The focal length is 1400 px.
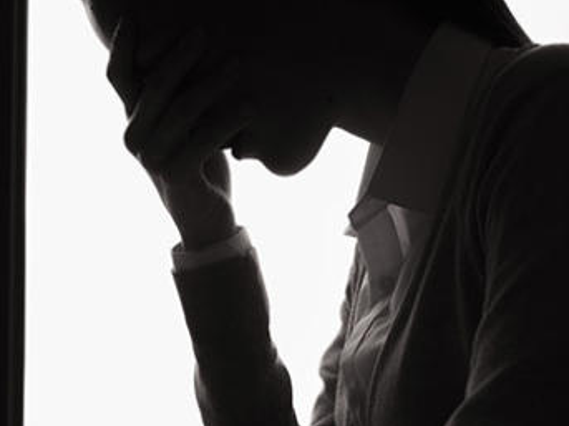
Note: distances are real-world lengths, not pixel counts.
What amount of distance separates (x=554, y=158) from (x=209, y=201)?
488 millimetres

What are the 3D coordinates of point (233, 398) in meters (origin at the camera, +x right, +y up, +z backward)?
(-0.05, -0.17, -1.27)

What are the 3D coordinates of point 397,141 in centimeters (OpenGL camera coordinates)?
(8, 5, -107)

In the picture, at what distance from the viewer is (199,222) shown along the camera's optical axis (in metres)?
1.29

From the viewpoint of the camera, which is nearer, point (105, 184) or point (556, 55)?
point (556, 55)

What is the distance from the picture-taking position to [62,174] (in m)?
1.85

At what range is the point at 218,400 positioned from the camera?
1.28 m

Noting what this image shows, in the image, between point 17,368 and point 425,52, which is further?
point 17,368

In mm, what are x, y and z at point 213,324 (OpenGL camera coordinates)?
(-65, -101, -1263)

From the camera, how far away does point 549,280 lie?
0.80m

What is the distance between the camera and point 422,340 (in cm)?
97

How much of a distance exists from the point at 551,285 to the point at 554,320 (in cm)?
2

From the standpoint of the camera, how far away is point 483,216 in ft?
3.00

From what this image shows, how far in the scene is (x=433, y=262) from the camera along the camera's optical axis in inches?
38.2

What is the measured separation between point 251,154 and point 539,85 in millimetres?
309

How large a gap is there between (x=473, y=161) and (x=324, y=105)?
0.71 feet

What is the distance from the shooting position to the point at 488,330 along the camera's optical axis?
0.82 m

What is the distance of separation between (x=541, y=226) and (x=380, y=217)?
14.2 inches

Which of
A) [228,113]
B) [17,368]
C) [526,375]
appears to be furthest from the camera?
[17,368]

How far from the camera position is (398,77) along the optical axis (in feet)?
3.68

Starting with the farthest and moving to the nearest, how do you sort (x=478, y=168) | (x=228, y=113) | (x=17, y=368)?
1. (x=17, y=368)
2. (x=228, y=113)
3. (x=478, y=168)

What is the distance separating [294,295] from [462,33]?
73 centimetres
